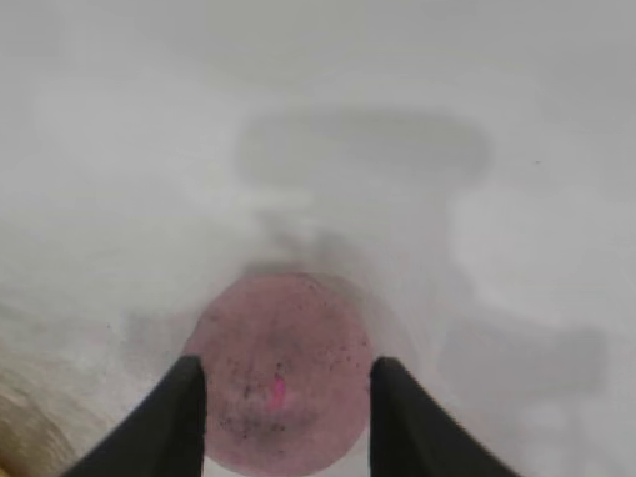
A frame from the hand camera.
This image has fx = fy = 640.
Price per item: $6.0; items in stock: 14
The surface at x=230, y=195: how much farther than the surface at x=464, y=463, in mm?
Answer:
143 millimetres
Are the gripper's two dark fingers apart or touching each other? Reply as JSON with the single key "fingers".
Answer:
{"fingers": "apart"}
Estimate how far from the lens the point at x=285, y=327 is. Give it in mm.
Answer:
186 millimetres
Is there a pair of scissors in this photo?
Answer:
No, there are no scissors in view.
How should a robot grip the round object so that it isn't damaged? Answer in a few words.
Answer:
Gently, from both sides
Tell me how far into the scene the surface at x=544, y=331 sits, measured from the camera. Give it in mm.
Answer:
220 millimetres
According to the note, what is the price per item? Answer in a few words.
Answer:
$6.0 per item
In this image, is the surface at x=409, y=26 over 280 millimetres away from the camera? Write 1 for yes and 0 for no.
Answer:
0
